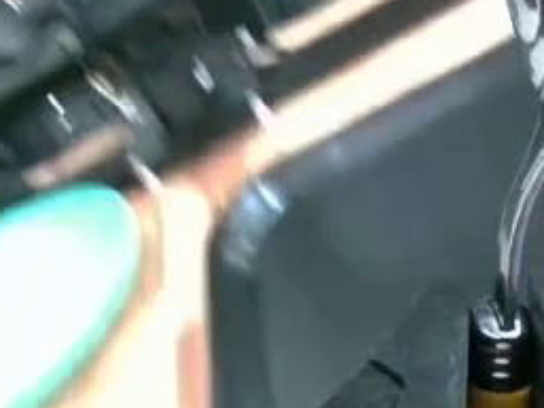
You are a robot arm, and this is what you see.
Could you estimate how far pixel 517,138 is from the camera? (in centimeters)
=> ~37.7 cm
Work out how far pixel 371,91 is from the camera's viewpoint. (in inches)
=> ~20.7 in
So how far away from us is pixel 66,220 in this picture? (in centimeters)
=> ~55.3 cm
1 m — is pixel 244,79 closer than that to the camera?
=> Yes
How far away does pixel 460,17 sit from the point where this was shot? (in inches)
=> ~21.7 in
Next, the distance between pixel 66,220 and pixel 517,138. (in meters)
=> ~0.340 m
